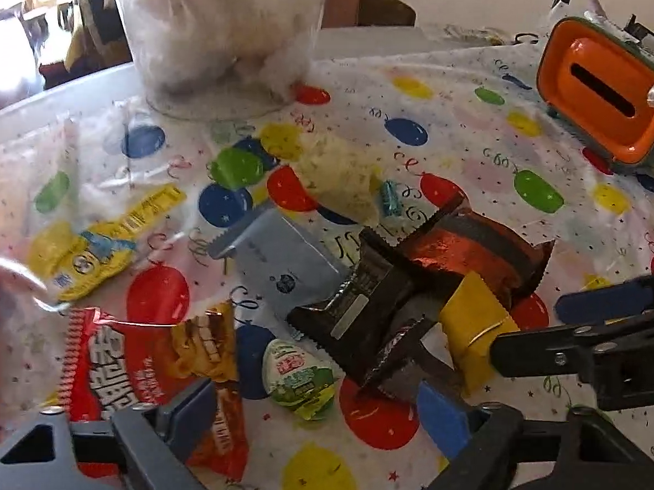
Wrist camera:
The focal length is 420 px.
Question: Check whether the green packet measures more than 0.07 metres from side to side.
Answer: Nope

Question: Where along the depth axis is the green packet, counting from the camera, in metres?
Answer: 0.209 metres

